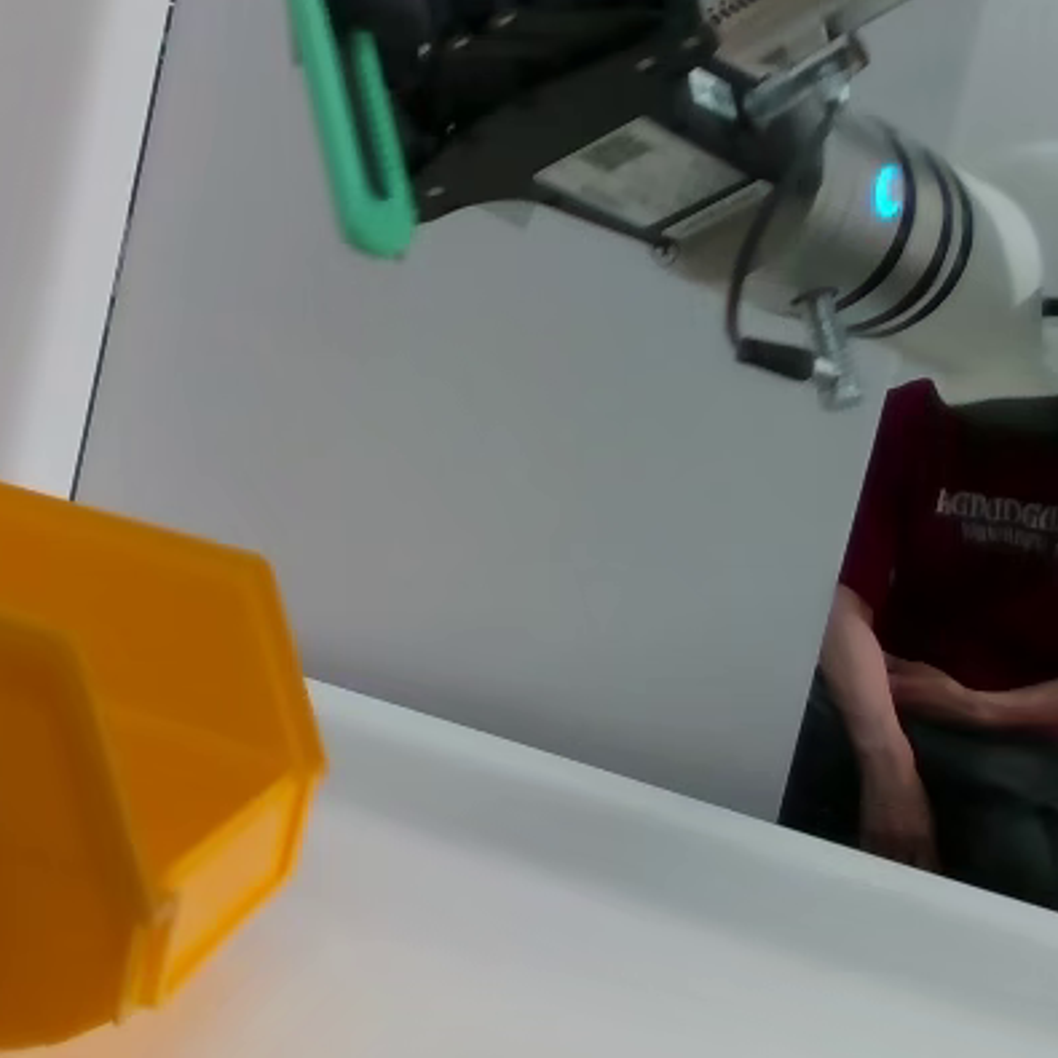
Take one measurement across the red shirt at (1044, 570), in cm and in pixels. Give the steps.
Physical size ≈ 30.8 cm
Opposite edges: (1038, 682), (1052, 441)
Apparent size = √((1052 - 1038)² + (682 - 441)²) = 241 px
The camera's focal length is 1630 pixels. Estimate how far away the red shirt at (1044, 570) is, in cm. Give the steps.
Depth = focal length · physical size / apparent size = 1630 · 30.8 / 241 = 208.3 cm
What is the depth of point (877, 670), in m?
2.020
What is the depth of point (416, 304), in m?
0.853
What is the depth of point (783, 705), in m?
0.825
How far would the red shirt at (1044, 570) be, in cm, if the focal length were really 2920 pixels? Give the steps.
Depth = focal length · physical size / apparent size = 2920 · 30.8 / 241 = 373.2 cm
